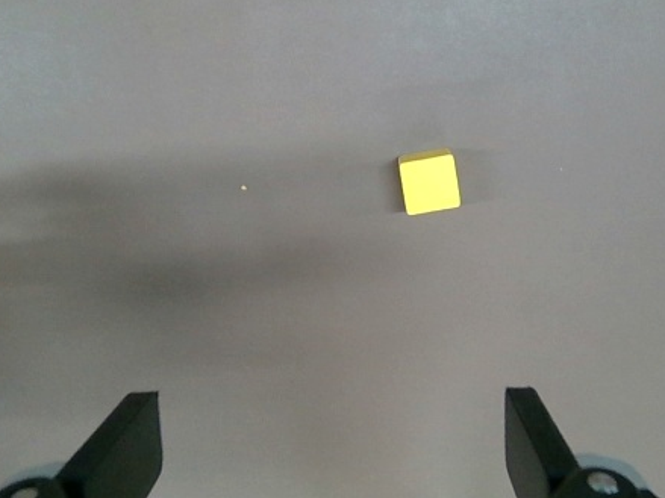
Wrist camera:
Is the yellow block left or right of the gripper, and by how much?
Right 0.068 meters

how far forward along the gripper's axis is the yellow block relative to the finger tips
0.375 meters

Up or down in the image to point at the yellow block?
Up

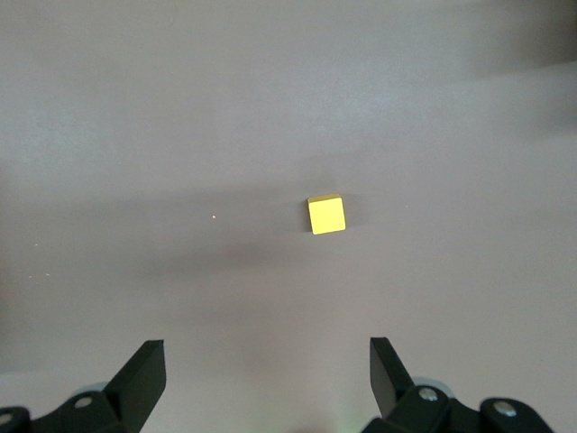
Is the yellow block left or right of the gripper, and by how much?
Right 0.066 meters

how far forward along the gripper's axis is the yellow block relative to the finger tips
0.362 meters

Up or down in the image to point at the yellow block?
Up

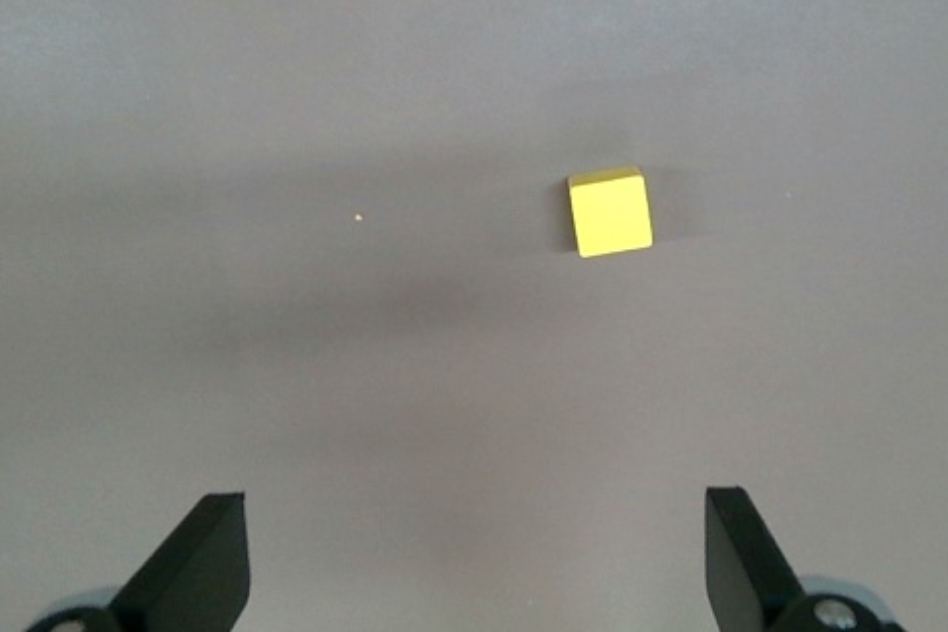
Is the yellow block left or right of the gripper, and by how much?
Right 0.069 meters

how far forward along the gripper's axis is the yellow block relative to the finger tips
0.362 meters

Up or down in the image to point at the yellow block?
Up

